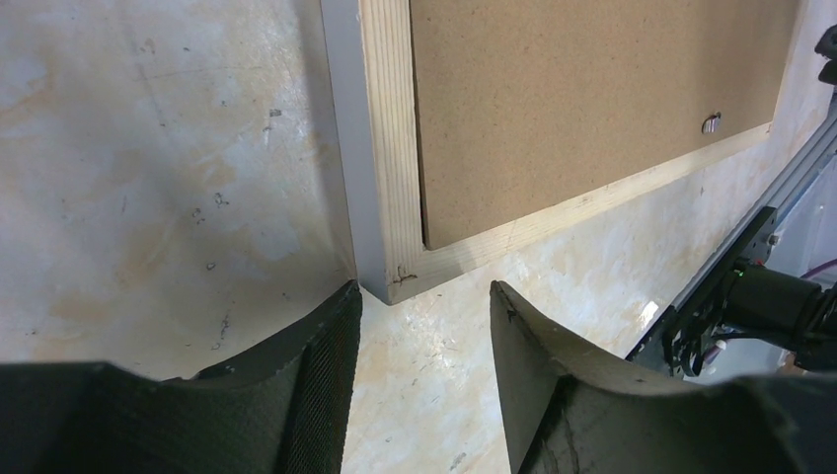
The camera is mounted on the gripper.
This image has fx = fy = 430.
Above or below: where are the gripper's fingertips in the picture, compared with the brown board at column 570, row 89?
below

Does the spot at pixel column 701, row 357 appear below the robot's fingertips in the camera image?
yes

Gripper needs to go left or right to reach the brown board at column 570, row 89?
right

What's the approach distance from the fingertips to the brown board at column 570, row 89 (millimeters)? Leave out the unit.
62

